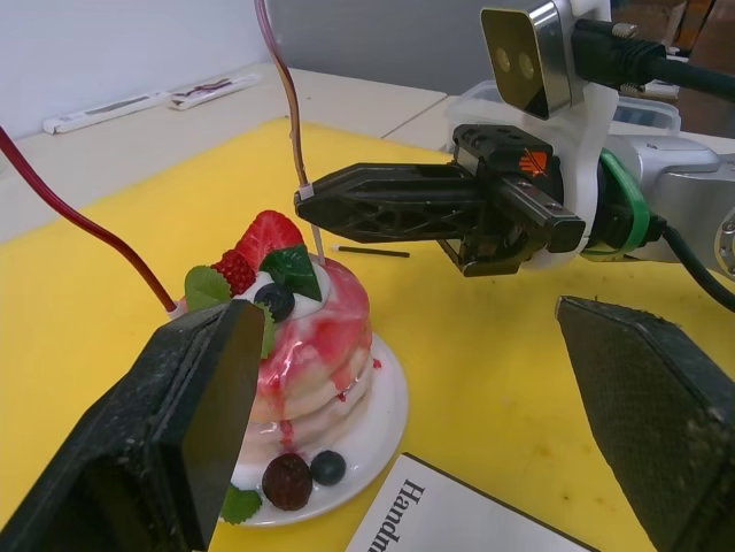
The distance separating the plate seen at (x=386, y=412) and the spot at pixel (x=501, y=461) is roughly 0.057 m.
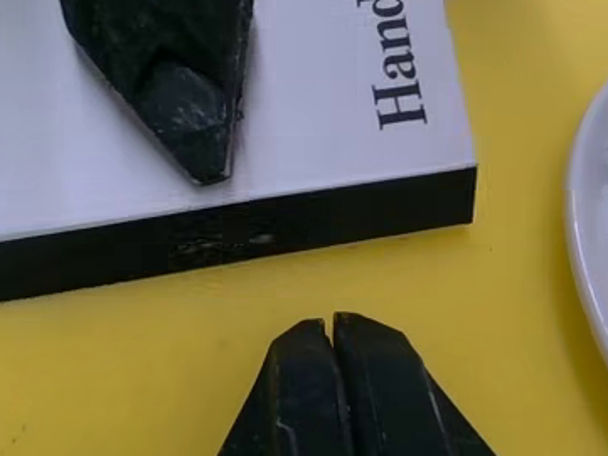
The distance separating the spot at pixel (x=194, y=44) and the spot at pixel (x=17, y=330) is roughly 0.052 m.
